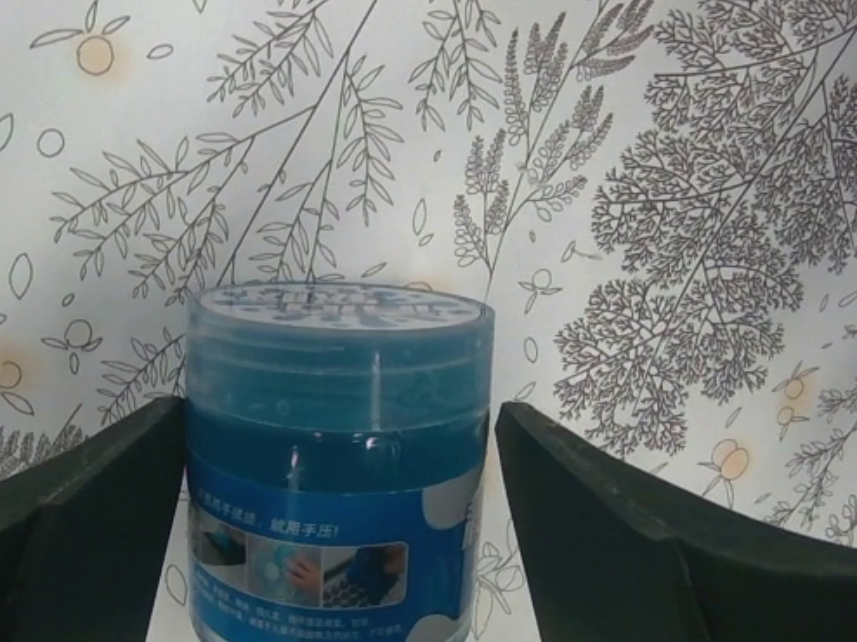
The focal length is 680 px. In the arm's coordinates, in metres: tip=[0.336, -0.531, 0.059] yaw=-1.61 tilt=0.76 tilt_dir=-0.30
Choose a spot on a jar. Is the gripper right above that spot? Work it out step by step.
Jar: at (339, 420)
Spot straight below the gripper: (341, 414)
Offset right in the picture ≈ -0.007 m
Offset up in the picture ≈ 0.008 m
Picture right, in the arm's axes = (cos(yaw), sin(yaw)) = (cos(-1.61), sin(-1.61)) = (-0.039, -0.999)
Picture up, in the arm's axes = (-sin(yaw), cos(yaw)) = (0.999, -0.039)
Move = offset right * picture right + offset up * picture up = -0.007 * (-0.039, -0.999) + 0.008 * (0.999, -0.039) = (0.008, 0.007) m
New position = tip + move = (0.336, -0.531) + (0.008, 0.007) = (0.344, -0.524) m
Distance to move = sqrt(0.008^2 + 0.007^2) = 0.011 m
Lined up (within 0.02 m)? 0.011 < 0.02, so yes
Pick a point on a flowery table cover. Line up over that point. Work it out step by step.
Flowery table cover: at (621, 125)
Spot straight below the gripper: (341, 414)
Offset right in the picture ≈ 0.084 m
Offset up in the picture ≈ 0.068 m
Picture right, in the arm's axes = (cos(yaw), sin(yaw)) = (cos(-1.61), sin(-1.61)) = (-0.039, -0.999)
Picture up, in the arm's axes = (-sin(yaw), cos(yaw)) = (0.999, -0.039)
Move = offset right * picture right + offset up * picture up = 0.084 * (-0.039, -0.999) + 0.068 * (0.999, -0.039) = (0.065, -0.087) m
New position = tip + move = (0.336, -0.531) + (0.065, -0.087) = (0.401, -0.618) m
Distance to move = sqrt(0.065^2 + (-0.087)^2) = 0.109 m
Already lined up (within 0.02 m)? 0.109 >= 0.02, so no
